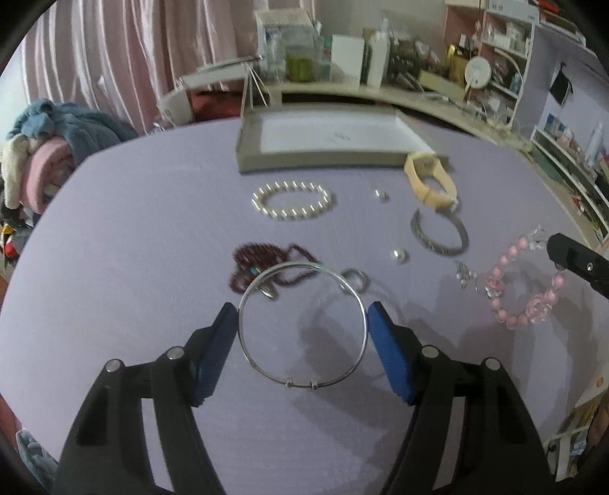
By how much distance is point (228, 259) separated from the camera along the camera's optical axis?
0.195m

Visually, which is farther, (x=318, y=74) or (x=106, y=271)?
(x=318, y=74)

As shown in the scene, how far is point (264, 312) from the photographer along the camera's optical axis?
16.6 centimetres

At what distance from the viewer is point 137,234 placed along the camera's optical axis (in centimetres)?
21.2

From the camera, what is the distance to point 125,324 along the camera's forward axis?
15.0cm

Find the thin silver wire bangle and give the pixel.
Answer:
[305,383]

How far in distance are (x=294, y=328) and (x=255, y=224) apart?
0.107 m

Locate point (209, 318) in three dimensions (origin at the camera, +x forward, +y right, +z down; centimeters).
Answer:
(16.1, -7.1, 5.2)

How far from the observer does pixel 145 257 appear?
19.3 centimetres

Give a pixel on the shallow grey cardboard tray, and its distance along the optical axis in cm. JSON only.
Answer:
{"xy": [316, 162], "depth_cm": 27.0}

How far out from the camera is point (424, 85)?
71.1 cm

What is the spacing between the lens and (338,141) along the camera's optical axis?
0.327m

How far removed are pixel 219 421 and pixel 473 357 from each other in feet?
0.642

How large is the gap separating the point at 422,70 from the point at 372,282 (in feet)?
3.383

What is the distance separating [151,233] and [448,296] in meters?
0.298

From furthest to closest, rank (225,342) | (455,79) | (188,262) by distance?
1. (455,79)
2. (188,262)
3. (225,342)

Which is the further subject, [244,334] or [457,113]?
[457,113]

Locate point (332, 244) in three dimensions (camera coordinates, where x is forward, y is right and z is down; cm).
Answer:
(20.6, 2.6, -0.4)

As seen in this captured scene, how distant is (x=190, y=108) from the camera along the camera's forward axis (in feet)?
1.781
